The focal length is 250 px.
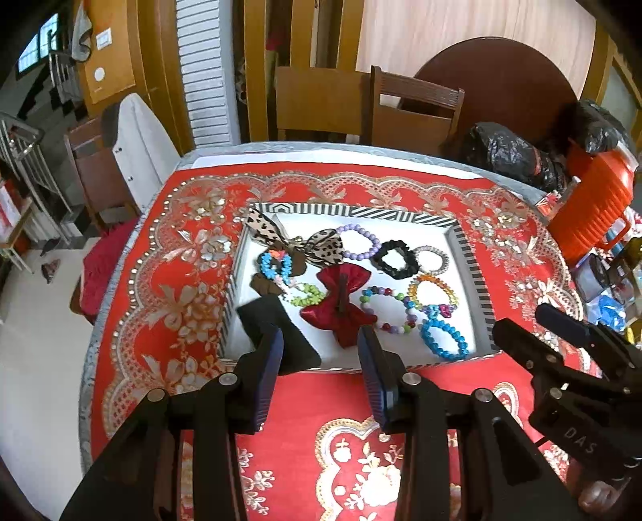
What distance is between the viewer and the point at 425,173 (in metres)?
0.501

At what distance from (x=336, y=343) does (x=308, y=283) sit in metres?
0.085

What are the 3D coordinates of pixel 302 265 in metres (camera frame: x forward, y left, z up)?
(0.317, 0.024, 0.004)

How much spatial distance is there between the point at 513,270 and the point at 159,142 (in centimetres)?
107.7

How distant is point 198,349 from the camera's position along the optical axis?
253 millimetres

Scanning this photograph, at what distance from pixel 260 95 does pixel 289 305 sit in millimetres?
918

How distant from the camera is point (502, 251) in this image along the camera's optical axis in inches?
15.05

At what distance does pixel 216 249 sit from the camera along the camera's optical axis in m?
0.338

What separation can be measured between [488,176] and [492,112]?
1.735 ft

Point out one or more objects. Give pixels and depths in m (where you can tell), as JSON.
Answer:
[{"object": "purple bead bracelet", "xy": [358, 240]}, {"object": "blue bead bracelet", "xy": [443, 339]}, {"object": "red satin bow", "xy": [341, 299], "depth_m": 0.286}, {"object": "black scrunchie", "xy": [395, 258], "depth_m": 0.346}, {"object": "orange ribbed container", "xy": [593, 200]}, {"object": "leopard bow", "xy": [321, 247], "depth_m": 0.310}]

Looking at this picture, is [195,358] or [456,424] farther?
[195,358]

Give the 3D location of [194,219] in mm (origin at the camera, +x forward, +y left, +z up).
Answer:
(371, 215, 85)

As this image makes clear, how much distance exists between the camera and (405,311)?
0.979 ft

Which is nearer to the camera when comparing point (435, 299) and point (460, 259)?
point (435, 299)

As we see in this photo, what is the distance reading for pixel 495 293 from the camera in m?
0.327

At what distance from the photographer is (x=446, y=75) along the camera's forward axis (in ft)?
2.312

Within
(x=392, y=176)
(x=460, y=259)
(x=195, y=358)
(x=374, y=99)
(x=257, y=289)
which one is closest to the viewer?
(x=195, y=358)

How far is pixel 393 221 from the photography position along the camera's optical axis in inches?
14.53
